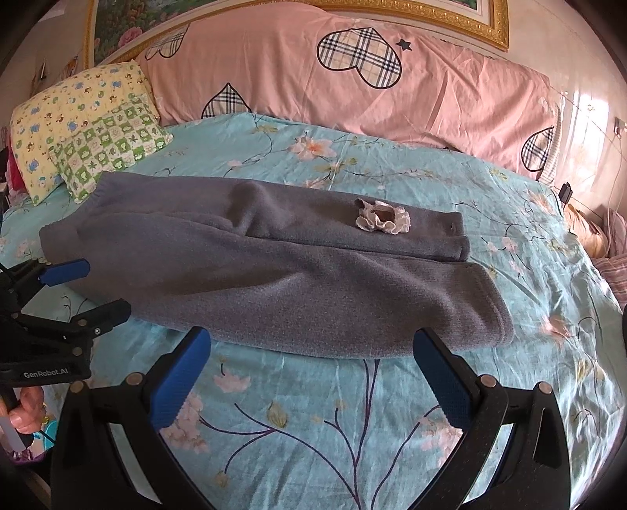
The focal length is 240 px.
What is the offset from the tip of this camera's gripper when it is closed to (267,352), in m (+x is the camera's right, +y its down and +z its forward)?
(-0.033, 0.030, 0.031)

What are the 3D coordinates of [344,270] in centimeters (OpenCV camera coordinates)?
(2.8, 1.0, 21.2)

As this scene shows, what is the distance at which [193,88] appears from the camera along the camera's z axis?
0.49 meters

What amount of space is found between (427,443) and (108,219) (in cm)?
46.9

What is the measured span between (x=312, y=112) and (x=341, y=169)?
0.823 ft

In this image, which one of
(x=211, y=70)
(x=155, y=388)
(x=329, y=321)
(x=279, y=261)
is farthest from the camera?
(x=211, y=70)

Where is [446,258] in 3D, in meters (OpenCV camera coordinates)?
(0.138, -0.001, 0.219)

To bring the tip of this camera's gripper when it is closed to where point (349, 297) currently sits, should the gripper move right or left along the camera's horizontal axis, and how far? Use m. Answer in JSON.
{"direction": "right", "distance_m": 0.029}

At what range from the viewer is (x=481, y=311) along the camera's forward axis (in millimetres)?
155

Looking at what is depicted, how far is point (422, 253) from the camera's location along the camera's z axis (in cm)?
22.8

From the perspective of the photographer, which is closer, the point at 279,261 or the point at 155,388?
the point at 155,388

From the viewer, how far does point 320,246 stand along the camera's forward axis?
239mm

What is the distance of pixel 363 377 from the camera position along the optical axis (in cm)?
14.3

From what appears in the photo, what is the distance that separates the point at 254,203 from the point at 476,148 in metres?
0.56

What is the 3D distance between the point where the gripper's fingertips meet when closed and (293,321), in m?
0.05

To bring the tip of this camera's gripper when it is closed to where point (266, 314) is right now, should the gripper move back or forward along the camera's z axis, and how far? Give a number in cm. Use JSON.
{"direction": "forward", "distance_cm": 5.0}

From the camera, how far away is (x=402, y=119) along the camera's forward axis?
1.599 feet

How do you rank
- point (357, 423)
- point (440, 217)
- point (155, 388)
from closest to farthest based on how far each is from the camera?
1. point (155, 388)
2. point (357, 423)
3. point (440, 217)

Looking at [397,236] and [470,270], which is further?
[397,236]

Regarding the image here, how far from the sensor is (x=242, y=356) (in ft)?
0.52

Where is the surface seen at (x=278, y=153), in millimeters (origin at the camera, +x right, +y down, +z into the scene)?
(-69, -208, 439)

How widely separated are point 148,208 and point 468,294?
1.440 ft

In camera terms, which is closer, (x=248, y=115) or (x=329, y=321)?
(x=329, y=321)

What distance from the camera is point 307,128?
528 mm

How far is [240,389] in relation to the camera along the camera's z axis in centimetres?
13.7

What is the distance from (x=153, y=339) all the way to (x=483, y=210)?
18.25 inches

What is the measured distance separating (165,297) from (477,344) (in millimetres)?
265
